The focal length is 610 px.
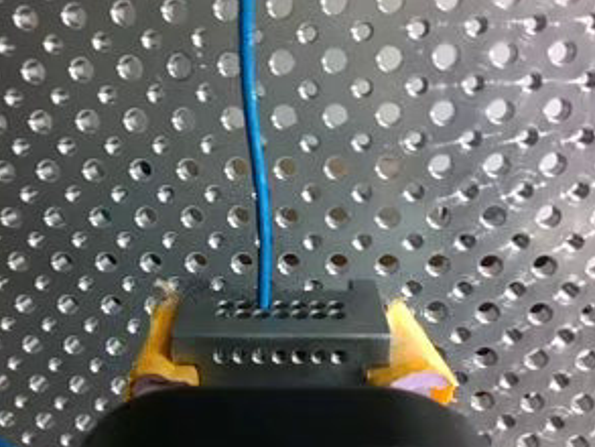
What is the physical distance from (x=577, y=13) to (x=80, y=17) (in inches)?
7.19

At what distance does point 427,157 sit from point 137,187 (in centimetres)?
11.8

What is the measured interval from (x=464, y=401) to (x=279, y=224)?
0.362ft

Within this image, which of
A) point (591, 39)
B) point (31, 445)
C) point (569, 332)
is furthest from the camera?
point (31, 445)

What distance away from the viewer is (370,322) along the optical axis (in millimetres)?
117

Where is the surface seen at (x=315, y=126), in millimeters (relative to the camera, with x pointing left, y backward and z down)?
(-7, -239, -37)

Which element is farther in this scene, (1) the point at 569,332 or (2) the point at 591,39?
(1) the point at 569,332

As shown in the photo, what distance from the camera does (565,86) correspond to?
228 mm

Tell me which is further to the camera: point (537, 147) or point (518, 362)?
point (518, 362)

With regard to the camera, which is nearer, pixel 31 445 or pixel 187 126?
pixel 187 126

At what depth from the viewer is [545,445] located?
267 mm

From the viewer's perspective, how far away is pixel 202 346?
113mm

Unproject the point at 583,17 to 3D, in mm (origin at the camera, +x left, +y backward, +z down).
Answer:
(-100, -221, -72)

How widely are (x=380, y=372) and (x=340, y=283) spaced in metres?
0.142

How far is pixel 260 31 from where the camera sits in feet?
0.762

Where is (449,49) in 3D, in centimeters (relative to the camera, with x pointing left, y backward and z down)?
(-5.5, -22.8, -6.3)

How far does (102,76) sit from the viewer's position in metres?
0.241

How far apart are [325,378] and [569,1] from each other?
0.174 meters

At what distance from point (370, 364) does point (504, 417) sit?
0.181 metres

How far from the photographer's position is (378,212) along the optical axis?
0.247 meters

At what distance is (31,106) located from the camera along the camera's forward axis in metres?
0.247

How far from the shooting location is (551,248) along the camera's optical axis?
0.800 ft

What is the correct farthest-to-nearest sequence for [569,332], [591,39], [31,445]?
[31,445]
[569,332]
[591,39]
